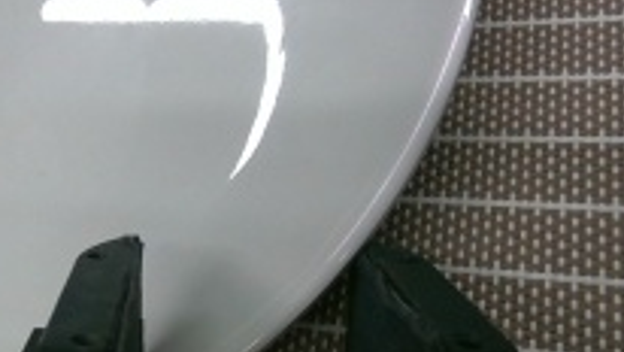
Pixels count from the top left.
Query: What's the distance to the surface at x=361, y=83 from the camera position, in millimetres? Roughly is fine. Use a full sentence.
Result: The camera is separated from the surface at x=361, y=83 by 101 mm.
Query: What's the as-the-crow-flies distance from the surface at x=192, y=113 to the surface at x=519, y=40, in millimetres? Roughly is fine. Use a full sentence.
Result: From the surface at x=192, y=113 to the surface at x=519, y=40 it is 64 mm.
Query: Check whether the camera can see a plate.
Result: yep
